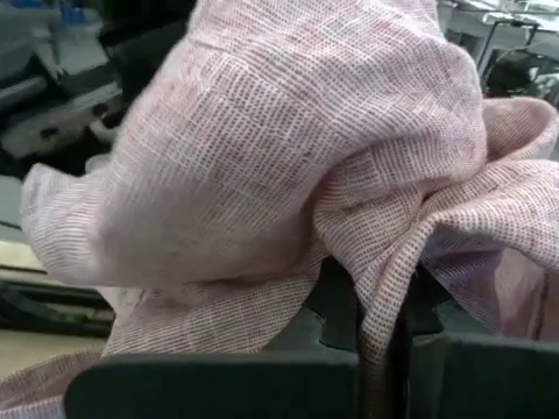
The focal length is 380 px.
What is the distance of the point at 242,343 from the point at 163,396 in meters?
0.08

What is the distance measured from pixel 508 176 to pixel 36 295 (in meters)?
0.61

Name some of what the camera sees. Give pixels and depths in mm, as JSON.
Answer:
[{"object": "pink shirt", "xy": [381, 305], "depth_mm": 73}]

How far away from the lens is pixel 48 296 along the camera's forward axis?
546 millimetres

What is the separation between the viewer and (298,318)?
0.227 ft

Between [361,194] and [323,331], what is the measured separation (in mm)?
37

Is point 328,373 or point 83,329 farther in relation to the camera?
point 83,329

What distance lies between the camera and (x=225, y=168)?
87 mm

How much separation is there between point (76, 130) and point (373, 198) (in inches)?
5.18

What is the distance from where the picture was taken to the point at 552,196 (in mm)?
81

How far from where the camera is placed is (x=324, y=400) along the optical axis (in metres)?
0.04

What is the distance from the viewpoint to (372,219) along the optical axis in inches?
3.48

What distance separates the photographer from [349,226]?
0.09 meters

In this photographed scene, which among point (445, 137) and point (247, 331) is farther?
point (247, 331)

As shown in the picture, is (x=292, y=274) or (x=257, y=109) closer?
(x=257, y=109)

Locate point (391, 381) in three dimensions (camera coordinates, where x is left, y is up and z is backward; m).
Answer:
(-0.020, -0.031, -0.066)

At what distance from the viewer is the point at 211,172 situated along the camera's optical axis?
8.8 cm

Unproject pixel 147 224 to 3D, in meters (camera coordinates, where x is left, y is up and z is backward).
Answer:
(0.034, -0.004, -0.101)
